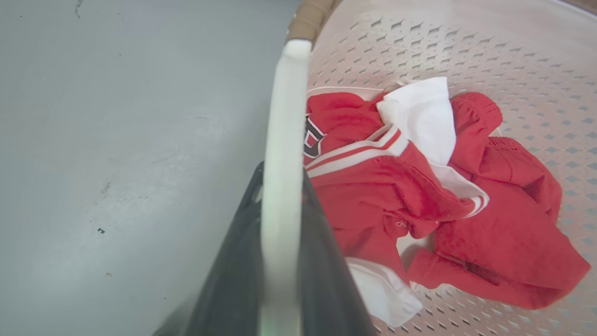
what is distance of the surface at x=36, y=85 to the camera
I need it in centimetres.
21.9 centimetres

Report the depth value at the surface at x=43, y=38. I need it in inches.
8.6 inches

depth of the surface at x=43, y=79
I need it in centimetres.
22.0 centimetres

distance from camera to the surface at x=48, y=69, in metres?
0.221 metres

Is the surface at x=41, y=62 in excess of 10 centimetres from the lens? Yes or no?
yes

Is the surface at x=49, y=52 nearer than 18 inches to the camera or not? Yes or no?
yes

